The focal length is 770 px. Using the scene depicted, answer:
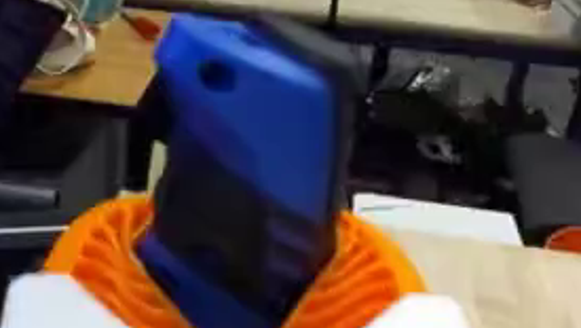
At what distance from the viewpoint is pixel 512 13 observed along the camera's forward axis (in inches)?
76.76

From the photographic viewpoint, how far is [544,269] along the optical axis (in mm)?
895

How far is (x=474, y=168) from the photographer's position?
205.2 cm

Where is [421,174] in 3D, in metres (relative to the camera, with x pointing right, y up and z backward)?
(0.334, -0.027, -2.031)

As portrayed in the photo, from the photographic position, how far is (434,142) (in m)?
2.10

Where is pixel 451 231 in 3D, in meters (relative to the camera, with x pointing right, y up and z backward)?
(0.228, -0.097, -1.135)

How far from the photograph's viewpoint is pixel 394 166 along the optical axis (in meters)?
2.05

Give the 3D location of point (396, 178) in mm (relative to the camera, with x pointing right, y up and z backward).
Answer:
(264, -37, -1993)

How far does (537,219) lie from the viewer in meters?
1.36

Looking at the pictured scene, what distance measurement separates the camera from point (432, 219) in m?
1.17

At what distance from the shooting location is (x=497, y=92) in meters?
2.63

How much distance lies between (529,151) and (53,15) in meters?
1.04

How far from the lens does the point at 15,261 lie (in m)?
0.28
